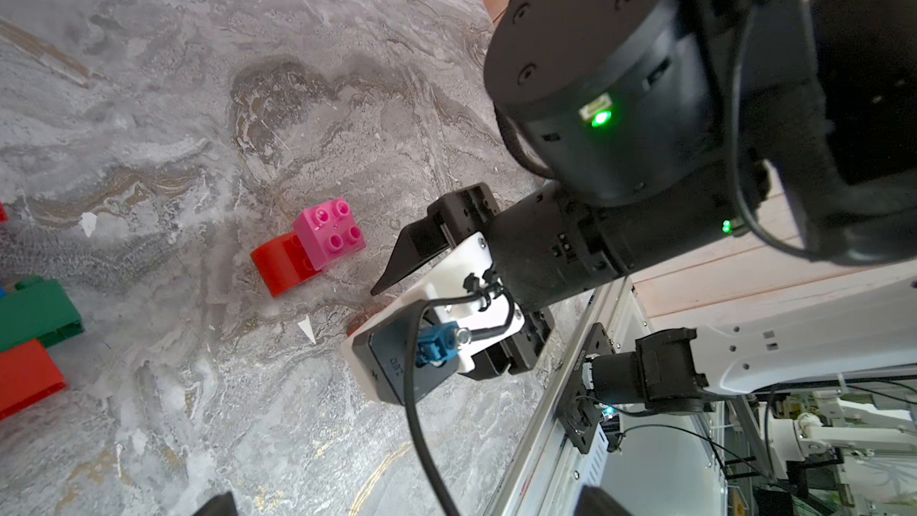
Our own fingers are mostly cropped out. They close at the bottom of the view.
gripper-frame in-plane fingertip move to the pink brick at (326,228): Left 4.8 centimetres, up 2.9 centimetres
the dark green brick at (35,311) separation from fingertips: 16.9 centimetres
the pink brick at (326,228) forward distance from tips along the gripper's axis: 14.9 centimetres
